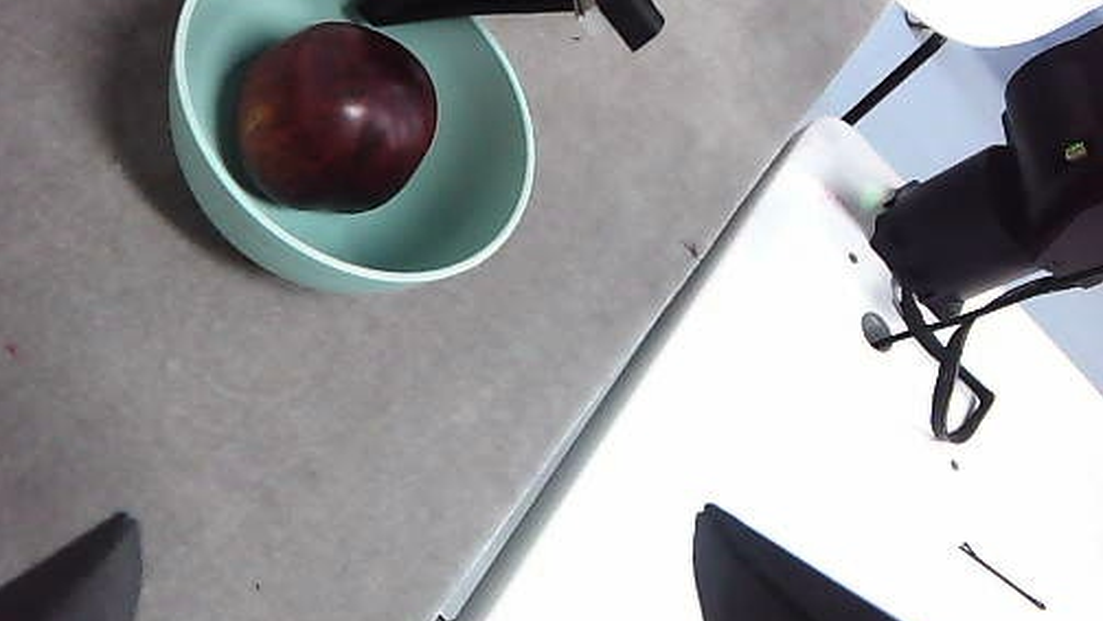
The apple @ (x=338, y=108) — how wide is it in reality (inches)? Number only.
2.4
